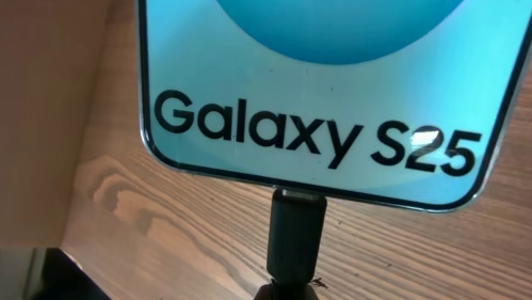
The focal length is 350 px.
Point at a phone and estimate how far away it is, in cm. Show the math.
Location: (329, 88)
Edge pixels: (141, 96), (515, 96)
Size in the image = 515 - 141 = 374 px
True size ≈ 6.7 cm
Depth = focal length * true size / size in the image = 350 * 6.7 / 374 = 6.3 cm
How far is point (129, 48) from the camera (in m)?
0.679
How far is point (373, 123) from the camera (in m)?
0.062
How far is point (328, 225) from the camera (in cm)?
36.0
